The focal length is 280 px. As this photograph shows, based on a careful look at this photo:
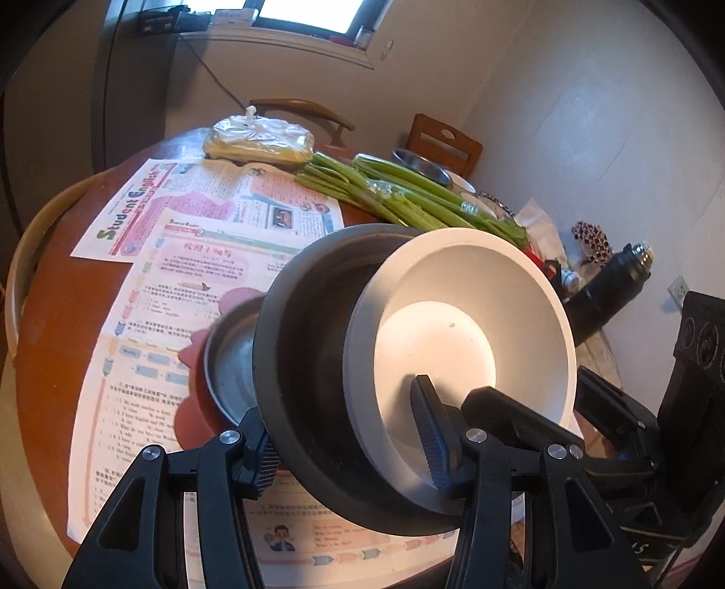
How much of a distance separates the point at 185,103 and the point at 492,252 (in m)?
1.434

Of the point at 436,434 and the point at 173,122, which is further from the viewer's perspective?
the point at 173,122

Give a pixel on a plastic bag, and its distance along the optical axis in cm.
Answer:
(258,141), 41.3 cm

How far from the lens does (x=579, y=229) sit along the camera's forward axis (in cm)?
66.0

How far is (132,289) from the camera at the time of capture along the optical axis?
21.7cm

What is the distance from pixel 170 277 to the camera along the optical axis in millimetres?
245

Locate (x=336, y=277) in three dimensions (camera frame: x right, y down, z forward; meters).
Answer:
(-0.009, -0.013, 0.115)

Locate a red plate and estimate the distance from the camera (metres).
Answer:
(192, 407), 0.151 metres

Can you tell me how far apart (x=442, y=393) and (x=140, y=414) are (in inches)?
8.76

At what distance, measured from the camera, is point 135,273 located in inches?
9.00

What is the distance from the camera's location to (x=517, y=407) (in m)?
0.088

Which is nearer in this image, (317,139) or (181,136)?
(181,136)

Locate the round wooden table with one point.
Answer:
(49, 290)

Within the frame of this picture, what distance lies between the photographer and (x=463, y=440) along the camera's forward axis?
76mm

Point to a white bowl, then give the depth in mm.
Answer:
(457, 335), 137 mm

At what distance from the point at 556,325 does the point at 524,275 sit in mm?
30

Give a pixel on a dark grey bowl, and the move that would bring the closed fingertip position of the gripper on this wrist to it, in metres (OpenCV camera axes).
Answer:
(308,344), offset (-0.018, -0.022, -0.027)

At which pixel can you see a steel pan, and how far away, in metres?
[232,359], 0.205 metres

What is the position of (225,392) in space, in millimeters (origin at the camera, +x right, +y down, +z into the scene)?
(-97, 60, 184)

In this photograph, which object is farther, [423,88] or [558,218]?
[423,88]

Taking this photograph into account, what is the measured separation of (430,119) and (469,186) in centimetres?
64.2

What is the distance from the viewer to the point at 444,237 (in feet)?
0.331

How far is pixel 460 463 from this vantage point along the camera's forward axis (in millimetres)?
69
